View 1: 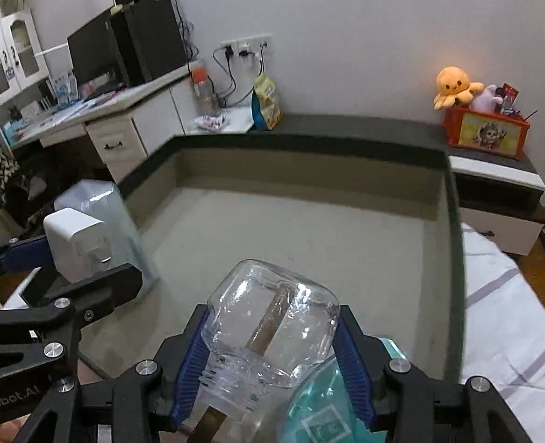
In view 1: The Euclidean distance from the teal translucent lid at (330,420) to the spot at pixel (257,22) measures 51.0 inches.
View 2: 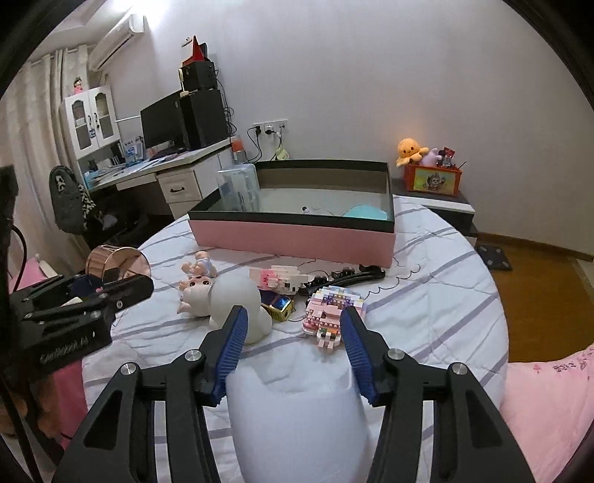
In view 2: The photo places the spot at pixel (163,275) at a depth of 10.8 inches.
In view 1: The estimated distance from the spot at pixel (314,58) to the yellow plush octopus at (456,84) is 22.4 inches.
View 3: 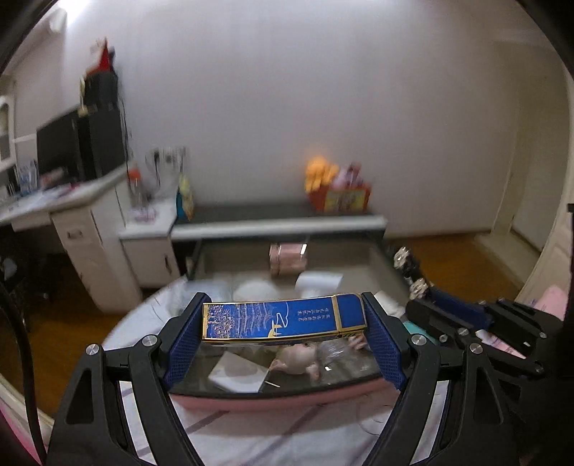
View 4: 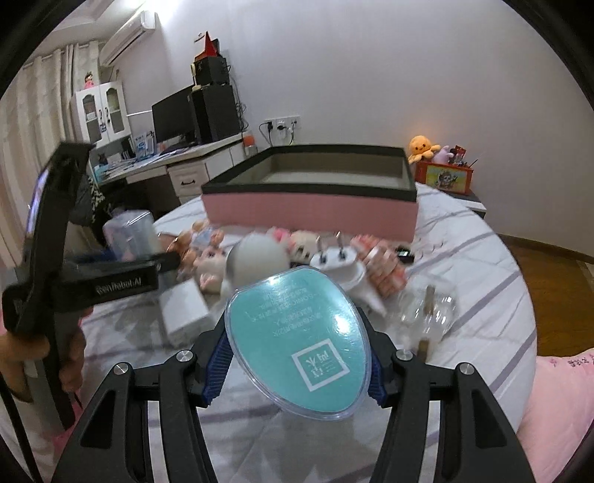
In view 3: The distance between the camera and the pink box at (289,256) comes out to 11.7 inches.
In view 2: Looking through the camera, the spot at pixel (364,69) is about 36.1 inches away.
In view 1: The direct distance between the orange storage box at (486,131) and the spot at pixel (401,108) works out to 15.1 inches.
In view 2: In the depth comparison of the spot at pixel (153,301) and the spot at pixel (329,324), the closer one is the spot at pixel (329,324).
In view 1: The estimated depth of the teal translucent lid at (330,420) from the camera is 3.3 inches.
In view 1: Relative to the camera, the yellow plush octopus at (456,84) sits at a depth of 29.7 inches.
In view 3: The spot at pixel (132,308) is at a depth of 37.6 inches.
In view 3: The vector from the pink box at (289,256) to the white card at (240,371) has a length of 6.5 inches.
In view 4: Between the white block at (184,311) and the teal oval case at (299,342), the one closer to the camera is the teal oval case.
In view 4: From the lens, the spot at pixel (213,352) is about 3.0 inches away.
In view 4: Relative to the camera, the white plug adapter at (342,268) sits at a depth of 5.0 inches.
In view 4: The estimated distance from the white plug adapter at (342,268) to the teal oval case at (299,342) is 2.3 inches.
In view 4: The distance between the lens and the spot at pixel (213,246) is 8.0 inches.
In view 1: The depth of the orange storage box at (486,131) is 30.2 inches.
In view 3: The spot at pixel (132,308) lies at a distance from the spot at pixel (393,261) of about 48.6 inches.
